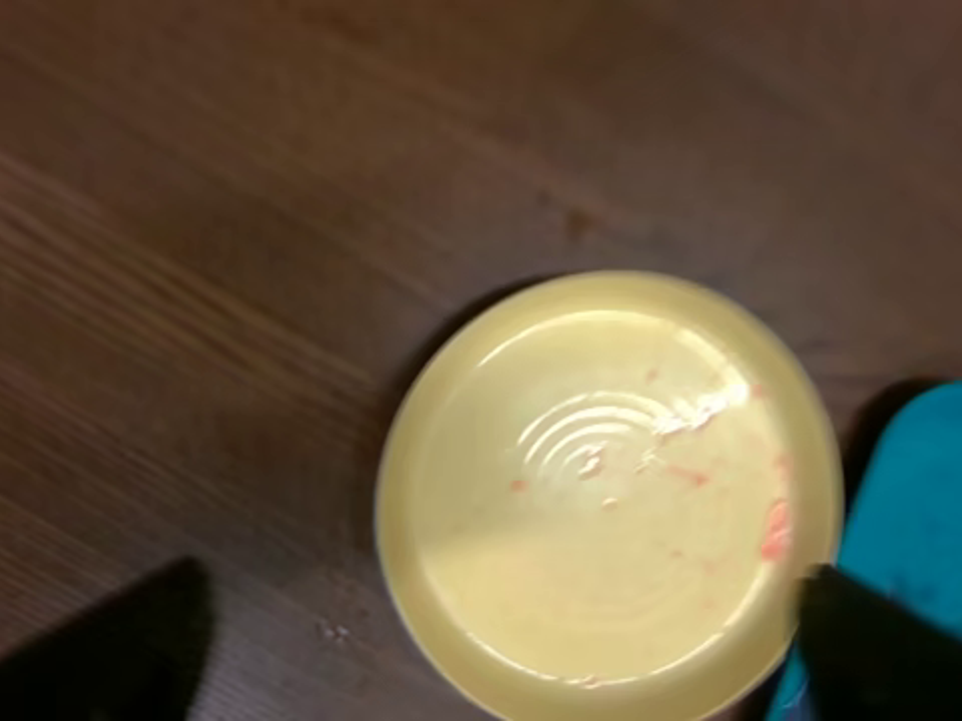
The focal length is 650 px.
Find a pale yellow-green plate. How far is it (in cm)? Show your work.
Pixel: (610, 501)
Opposite edges: (377, 496), (840, 496)
Span in the image = 840 − 377 = 463 px
Real span ≈ 18.9 cm
Depth = focal length × real span / span in the image = 650 × 18.9 / 463 = 26.5 cm
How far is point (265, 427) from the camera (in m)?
0.263
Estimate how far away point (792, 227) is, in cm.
30.3
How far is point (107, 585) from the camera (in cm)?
25.3
